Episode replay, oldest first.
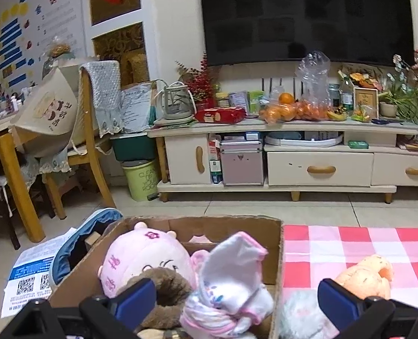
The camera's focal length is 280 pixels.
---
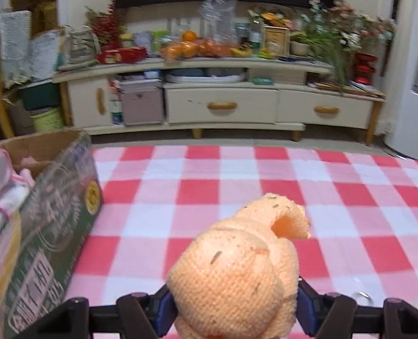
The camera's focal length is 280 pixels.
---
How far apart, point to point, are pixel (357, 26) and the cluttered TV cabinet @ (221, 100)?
32.6 inches

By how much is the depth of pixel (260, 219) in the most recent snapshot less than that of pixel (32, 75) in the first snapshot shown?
64.3 inches

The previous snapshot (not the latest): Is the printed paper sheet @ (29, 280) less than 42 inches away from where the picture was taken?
Yes

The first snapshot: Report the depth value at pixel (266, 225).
11.2 inches

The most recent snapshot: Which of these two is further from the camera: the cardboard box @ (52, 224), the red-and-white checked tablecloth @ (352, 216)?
The red-and-white checked tablecloth

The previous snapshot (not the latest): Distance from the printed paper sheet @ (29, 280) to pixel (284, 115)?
43.5 inches

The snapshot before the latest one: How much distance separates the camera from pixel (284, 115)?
46.5 inches

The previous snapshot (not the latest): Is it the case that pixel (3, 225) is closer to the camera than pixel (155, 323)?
No

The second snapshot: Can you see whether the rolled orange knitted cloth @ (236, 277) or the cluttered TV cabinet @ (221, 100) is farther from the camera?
The cluttered TV cabinet

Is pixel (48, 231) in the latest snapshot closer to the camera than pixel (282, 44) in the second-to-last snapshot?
Yes

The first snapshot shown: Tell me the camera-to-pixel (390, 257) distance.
12.5 inches

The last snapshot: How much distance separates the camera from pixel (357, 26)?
46.0 inches

